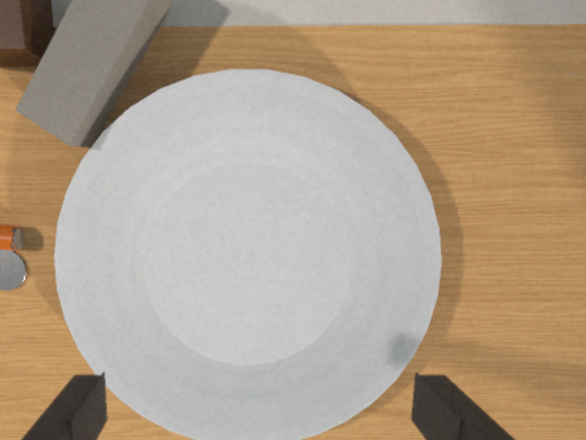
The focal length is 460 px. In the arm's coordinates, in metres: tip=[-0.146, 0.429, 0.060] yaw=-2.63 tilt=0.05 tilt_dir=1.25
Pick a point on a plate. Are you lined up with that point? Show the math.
Plate: at (247, 258)
Spot straight below the gripper: (255, 282)
Offset right in the picture ≈ -0.006 m
Offset up in the picture ≈ 0.015 m
Picture right, in the arm's axes = (cos(yaw), sin(yaw)) = (cos(-2.63), sin(-2.63)) = (-0.872, -0.490)
Picture up, in the arm's axes = (-sin(yaw), cos(yaw)) = (0.490, -0.872)
Move = offset right * picture right + offset up * picture up = -0.006 * (-0.872, -0.490) + 0.015 * (0.490, -0.872) = (0.013, -0.010) m
Target = tip + move = (-0.146, 0.429) + (0.013, -0.010) = (-0.133, 0.419) m
Length of the move = sqrt(0.013^2 + (-0.010)^2) = 0.016 m
Lined up (within 0.02 m)? 0.016 < 0.02, so yes
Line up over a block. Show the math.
Block: at (95, 49)
Spot straight below the gripper: (255, 282)
Offset right in the picture ≈ -0.077 m
Offset up in the picture ≈ 0.119 m
Picture right, in the arm's axes = (cos(yaw), sin(yaw)) = (cos(-2.63), sin(-2.63)) = (-0.872, -0.490)
Picture up, in the arm's axes = (-sin(yaw), cos(yaw)) = (0.490, -0.872)
Move = offset right * picture right + offset up * picture up = -0.077 * (-0.872, -0.490) + 0.119 * (0.490, -0.872) = (0.125, -0.066) m
Target = tip + move = (-0.146, 0.429) + (0.125, -0.066) = (-0.021, 0.363) m
Length of the move = sqrt(0.125^2 + (-0.066)^2) = 0.141 m
Lined up already (within 0.02 m)? 0.141 >= 0.02, so no
